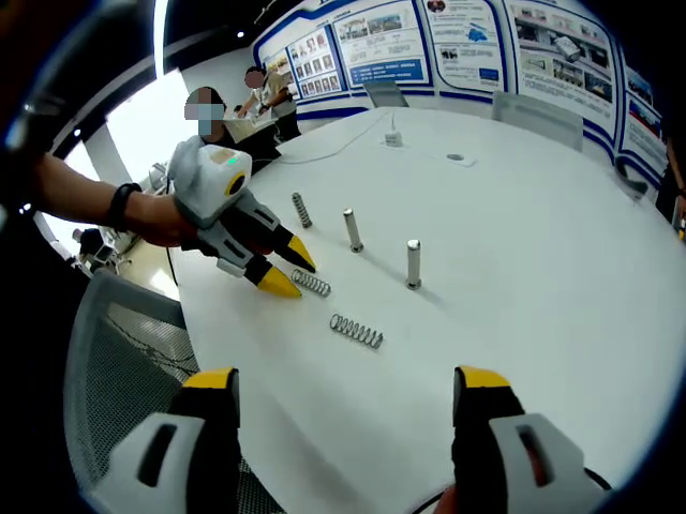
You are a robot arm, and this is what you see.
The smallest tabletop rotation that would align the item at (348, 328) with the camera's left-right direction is 34°.
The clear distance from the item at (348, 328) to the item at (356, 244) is 3.7 in.
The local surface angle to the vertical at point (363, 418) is 90°.
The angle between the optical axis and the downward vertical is 46°.
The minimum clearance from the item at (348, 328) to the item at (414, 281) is 2.4 in.
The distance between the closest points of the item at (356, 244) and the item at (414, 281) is 3.0 in.
